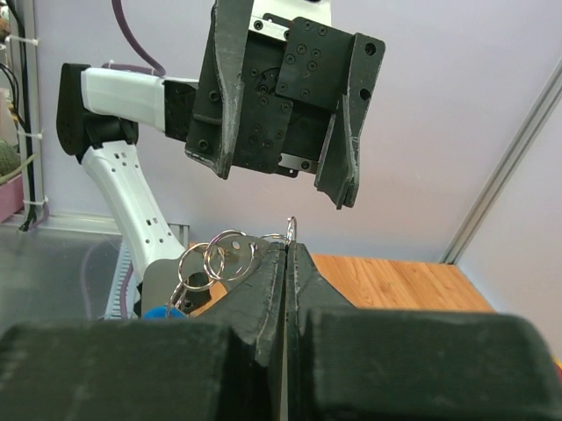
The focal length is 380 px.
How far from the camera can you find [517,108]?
0.848m

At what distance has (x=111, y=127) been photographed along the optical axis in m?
0.517

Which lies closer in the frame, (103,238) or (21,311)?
(21,311)

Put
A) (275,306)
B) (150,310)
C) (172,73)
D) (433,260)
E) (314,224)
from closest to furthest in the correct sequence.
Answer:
(275,306) → (150,310) → (172,73) → (314,224) → (433,260)

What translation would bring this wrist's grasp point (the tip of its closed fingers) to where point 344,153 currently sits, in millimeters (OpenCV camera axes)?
(37, -47, 43)

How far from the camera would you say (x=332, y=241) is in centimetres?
94.7

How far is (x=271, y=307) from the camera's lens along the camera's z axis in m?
0.085

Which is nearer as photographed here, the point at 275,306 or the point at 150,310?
the point at 275,306

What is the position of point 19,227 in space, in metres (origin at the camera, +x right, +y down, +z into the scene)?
(-0.484, 0.032, 0.700)

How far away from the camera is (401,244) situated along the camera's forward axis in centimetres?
100.0

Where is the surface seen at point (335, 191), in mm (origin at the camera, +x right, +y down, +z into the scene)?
(29, -10, 196)

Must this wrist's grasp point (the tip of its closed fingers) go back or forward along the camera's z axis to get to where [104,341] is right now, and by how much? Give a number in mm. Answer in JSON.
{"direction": "back", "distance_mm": 116}

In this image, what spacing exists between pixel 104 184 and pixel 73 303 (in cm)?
21.7

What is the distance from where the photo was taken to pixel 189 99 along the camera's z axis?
1.170 ft

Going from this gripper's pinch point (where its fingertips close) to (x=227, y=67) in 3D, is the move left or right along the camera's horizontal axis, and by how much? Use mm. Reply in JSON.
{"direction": "left", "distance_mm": 24}

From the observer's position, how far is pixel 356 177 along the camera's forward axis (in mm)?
179

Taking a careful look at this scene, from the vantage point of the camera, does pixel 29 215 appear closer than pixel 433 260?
Yes

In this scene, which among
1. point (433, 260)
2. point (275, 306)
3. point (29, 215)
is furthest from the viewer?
point (433, 260)

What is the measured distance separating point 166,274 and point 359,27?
1.811 feet

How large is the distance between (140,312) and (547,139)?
0.902m

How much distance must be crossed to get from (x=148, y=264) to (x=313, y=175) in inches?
17.66

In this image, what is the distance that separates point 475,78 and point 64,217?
2.926 ft

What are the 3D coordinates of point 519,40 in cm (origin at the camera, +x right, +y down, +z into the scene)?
(49.3, -35.1, 76.2)

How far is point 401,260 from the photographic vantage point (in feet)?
3.370

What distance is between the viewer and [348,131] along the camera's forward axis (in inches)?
7.89

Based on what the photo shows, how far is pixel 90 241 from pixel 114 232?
0.166 feet

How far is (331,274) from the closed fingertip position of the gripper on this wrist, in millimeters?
706
